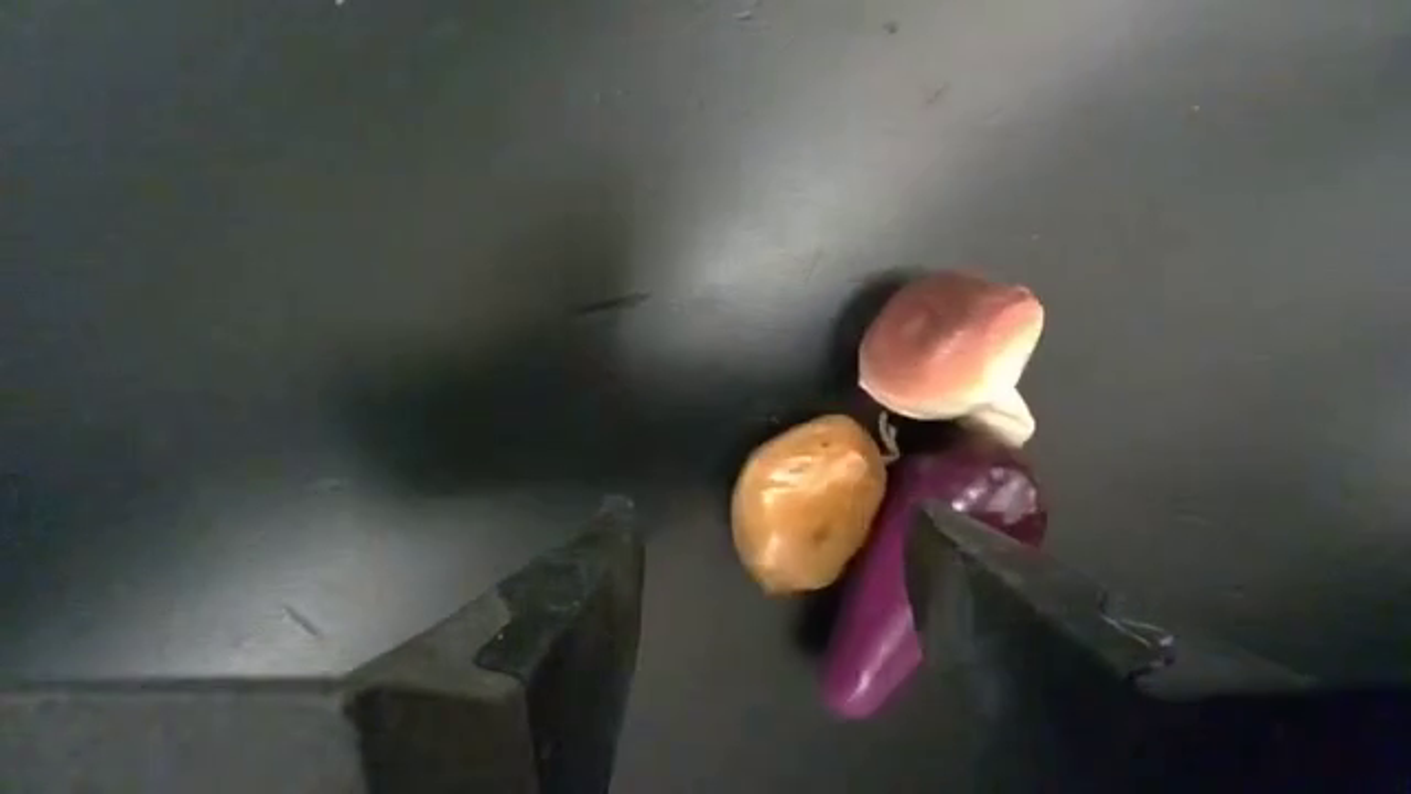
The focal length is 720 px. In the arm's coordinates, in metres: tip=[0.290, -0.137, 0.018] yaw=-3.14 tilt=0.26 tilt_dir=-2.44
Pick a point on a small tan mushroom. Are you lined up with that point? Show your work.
Small tan mushroom: at (810, 484)
Going straight down, the gripper lands at: (764, 513)
Error right in the image ≈ 0.008 m
Error up in the image ≈ 0.004 m
Image right, in the arm's axes = (cos(yaw), sin(yaw)) = (cos(-3.14), sin(-3.14)) = (-1.000, -0.002)
Image up, in the arm's axes = (-sin(yaw), cos(yaw)) = (0.002, -1.000)
Move = error right · image right + error up · image up = 0.008 · (-1.000, -0.002) + 0.004 · (0.002, -1.000) = (-0.008, -0.004) m
New position = tip + move = (0.290, -0.137) + (-0.008, -0.004) = (0.282, -0.141) m
Length of the move = √((-0.008)² + (-0.004)²) = 0.009 m
Lined up (within 0.02 m)? 0.009 < 0.02, so yes
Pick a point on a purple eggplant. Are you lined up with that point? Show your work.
Purple eggplant: at (973, 475)
Going straight down, the gripper lands at: (764, 513)
Error right in the image ≈ 0.034 m
Error up in the image ≈ 0.006 m
Image right, in the arm's axes = (cos(yaw), sin(yaw)) = (cos(-3.14), sin(-3.14)) = (-1.000, -0.002)
Image up, in the arm's axes = (-sin(yaw), cos(yaw)) = (0.002, -1.000)
Move = error right · image right + error up · image up = 0.034 · (-1.000, -0.002) + 0.006 · (0.002, -1.000) = (-0.034, -0.006) m
New position = tip + move = (0.290, -0.137) + (-0.034, -0.006) = (0.256, -0.143) m
Length of the move = √((-0.034)² + (-0.006)²) = 0.035 m
Lined up (within 0.02 m)? 0.035 ≥ 0.02, so no
